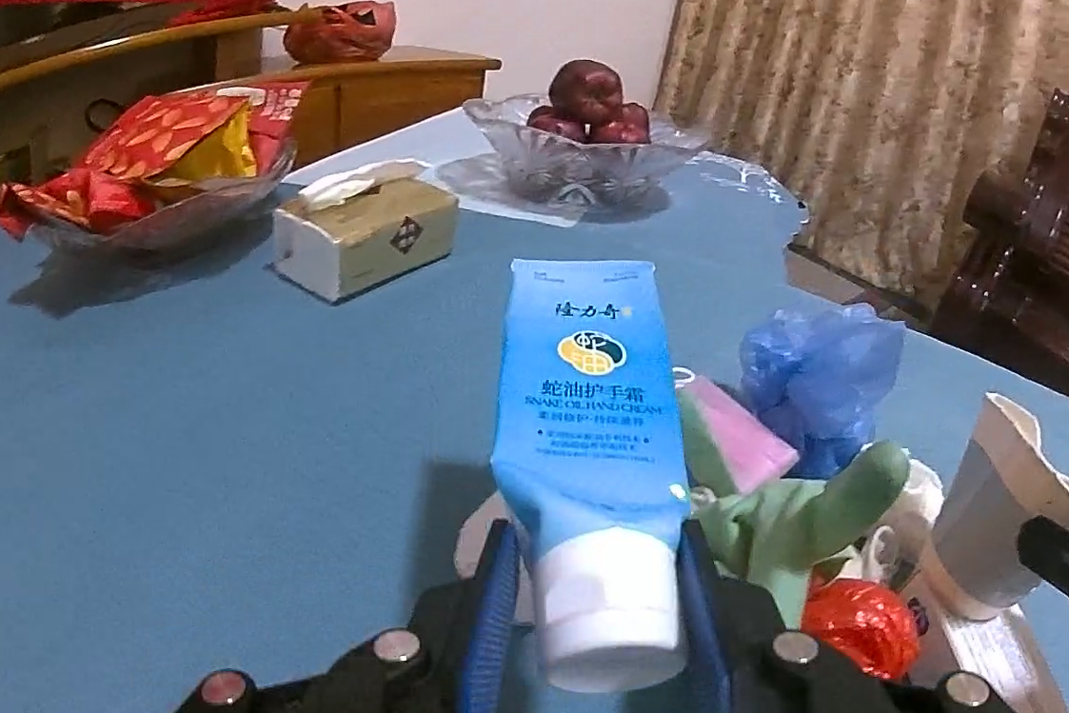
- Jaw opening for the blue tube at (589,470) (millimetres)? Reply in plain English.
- The estimated width of the blue tube at (589,470) is 42 mm.
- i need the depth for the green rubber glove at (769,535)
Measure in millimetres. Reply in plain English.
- Looking through the camera, the green rubber glove at (769,535) is about 175 mm away.
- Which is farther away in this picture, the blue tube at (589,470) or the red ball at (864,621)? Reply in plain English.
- Between the blue tube at (589,470) and the red ball at (864,621), the more distant from the lens is the red ball.
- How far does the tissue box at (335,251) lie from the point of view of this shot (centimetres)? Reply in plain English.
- The z-distance from the camera to the tissue box at (335,251) is 34.4 cm.
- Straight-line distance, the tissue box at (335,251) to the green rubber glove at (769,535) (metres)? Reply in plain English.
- The distance of the tissue box at (335,251) from the green rubber glove at (769,535) is about 0.311 m.
